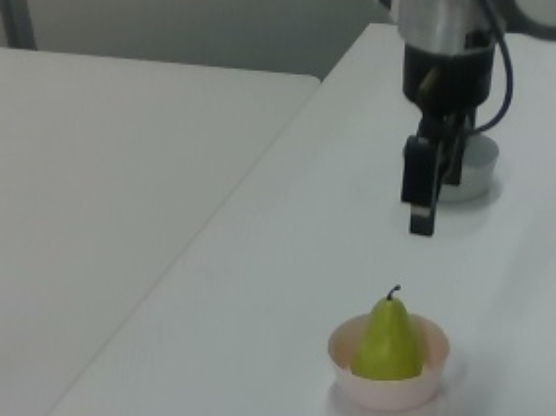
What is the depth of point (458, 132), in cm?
101.4
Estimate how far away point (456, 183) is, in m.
1.12
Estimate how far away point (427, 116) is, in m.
0.99
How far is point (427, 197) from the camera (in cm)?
99.8
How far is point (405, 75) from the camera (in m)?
0.99
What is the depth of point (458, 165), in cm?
110.5
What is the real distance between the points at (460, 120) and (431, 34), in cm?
11.2
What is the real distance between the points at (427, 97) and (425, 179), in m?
0.07
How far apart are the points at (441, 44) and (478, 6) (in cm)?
4.1
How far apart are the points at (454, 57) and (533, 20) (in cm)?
15.5
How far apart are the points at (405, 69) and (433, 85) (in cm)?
3.2
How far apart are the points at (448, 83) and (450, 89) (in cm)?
0.6
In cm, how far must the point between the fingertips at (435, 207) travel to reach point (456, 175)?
4.5
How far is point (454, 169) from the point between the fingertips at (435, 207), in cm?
4.6
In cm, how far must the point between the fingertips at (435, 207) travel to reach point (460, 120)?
8.9
